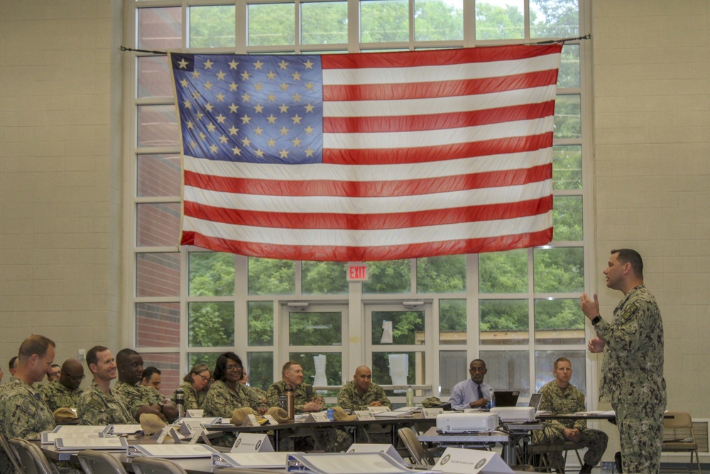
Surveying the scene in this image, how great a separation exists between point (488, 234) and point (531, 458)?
121 inches

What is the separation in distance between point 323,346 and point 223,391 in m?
3.09

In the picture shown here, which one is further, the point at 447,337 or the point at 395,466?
the point at 447,337

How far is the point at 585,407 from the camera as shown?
948cm

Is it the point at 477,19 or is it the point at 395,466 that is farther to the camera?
the point at 477,19

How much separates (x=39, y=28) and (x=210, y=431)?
24.1 ft

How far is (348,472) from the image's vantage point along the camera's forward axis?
7.20 feet

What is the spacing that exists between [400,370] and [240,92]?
388cm

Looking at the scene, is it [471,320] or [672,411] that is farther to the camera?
[471,320]

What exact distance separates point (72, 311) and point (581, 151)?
6.38 metres

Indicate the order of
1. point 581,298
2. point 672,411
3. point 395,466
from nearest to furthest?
point 395,466 < point 581,298 < point 672,411

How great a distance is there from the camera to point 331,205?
10.7 m

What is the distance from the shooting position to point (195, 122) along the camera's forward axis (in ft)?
35.2

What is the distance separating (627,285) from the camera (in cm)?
509

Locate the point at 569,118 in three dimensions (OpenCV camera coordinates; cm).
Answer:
(260, -144, 1080)

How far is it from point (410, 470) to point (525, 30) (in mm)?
9428

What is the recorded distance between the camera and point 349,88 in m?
10.8

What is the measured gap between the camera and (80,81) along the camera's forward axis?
10938 mm

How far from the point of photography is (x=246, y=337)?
35.4 ft

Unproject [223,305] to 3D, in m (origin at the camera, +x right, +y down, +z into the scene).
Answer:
(-1.61, 0.83, 10.89)

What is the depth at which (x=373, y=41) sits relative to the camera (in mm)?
11164

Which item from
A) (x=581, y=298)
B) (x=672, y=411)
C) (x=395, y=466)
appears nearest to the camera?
(x=395, y=466)

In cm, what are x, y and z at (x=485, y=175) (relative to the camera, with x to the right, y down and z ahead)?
(153, -72, 1047)
